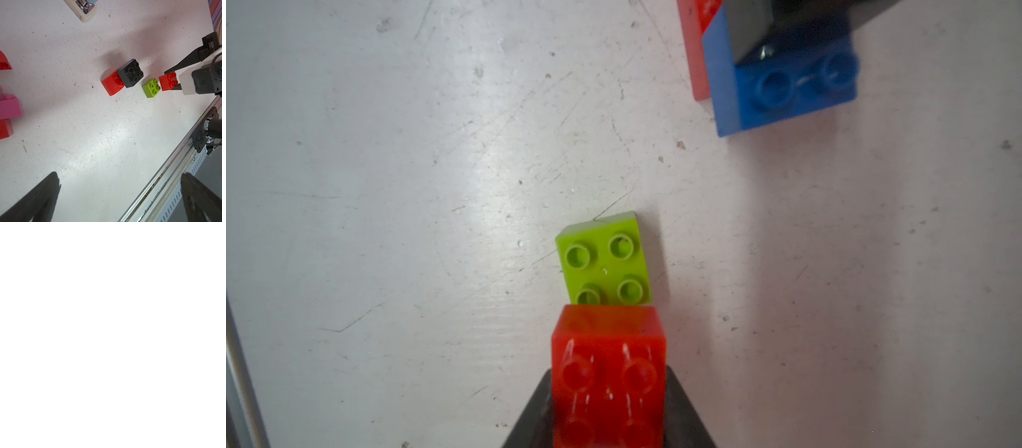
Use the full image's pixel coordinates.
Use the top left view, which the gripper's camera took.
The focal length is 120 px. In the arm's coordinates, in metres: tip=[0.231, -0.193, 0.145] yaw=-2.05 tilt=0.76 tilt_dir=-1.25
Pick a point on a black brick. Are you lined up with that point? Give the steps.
Black brick: pixel (130, 73)
Where the gripper would land if lowered vertically: (74, 145)
Gap right in the image ≈ 0.074 m
Gap up in the image ≈ 0.111 m
Image right, in the arm's axes = (cos(yaw), sin(yaw)) = (cos(-2.05), sin(-2.05)) = (-0.461, -0.887)
Image up, in the arm's axes = (-sin(yaw), cos(yaw)) = (0.887, -0.461)
Move = gap right × image right + gap up × image up = 0.074 × (-0.461, -0.887) + 0.111 × (0.887, -0.461) = (0.064, -0.117) m
Goal = tip + move = (0.231, -0.193) + (0.064, -0.117) = (0.295, -0.310) m
Length of the move = √(0.064² + (-0.117)²) = 0.133 m
Lined up (within 0.02 m)? 0.133 ≥ 0.02, so no
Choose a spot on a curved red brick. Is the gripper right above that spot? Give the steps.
Curved red brick: pixel (111, 85)
Where the gripper would land if lowered vertically: (74, 145)
Gap right in the image ≈ 0.062 m
Gap up in the image ≈ 0.098 m
Image right, in the arm's axes = (cos(yaw), sin(yaw)) = (cos(-2.05), sin(-2.05)) = (-0.461, -0.887)
Image up, in the arm's axes = (-sin(yaw), cos(yaw)) = (0.887, -0.461)
Move = gap right × image right + gap up × image up = 0.062 × (-0.461, -0.887) + 0.098 × (0.887, -0.461) = (0.058, -0.100) m
Goal = tip + move = (0.231, -0.193) + (0.058, -0.100) = (0.289, -0.293) m
Length of the move = √(0.058² + (-0.100)²) = 0.116 m
Lined up (within 0.02 m)? 0.116 ≥ 0.02, so no
